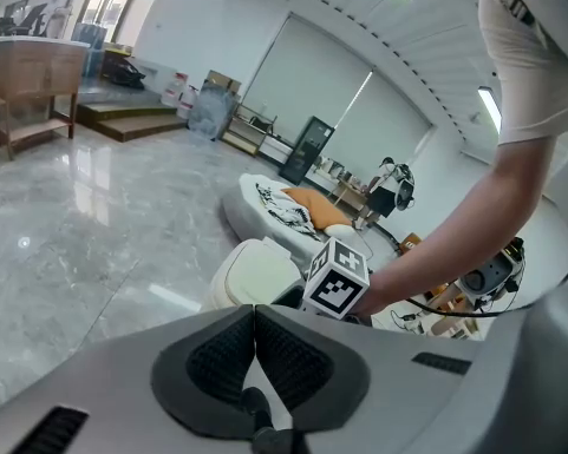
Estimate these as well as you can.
> Please report the distance between the lens and the bin at (x=252, y=271). Report lengths in meters. Just the number.
0.42
> Determine the distance from the bin at (x=252, y=271) to the point at (x=196, y=310). Report lengths in meters. Just the number.
0.42
> Now determine: the point at (x=191, y=258) or the point at (x=196, y=310), which is farther from the camera?
point at (x=191, y=258)
> What's the camera depth reading for the point at (x=136, y=85) in meters? Just the number.
1.79
> The point at (x=202, y=81) closer than 1 meter to the lens?
Nope
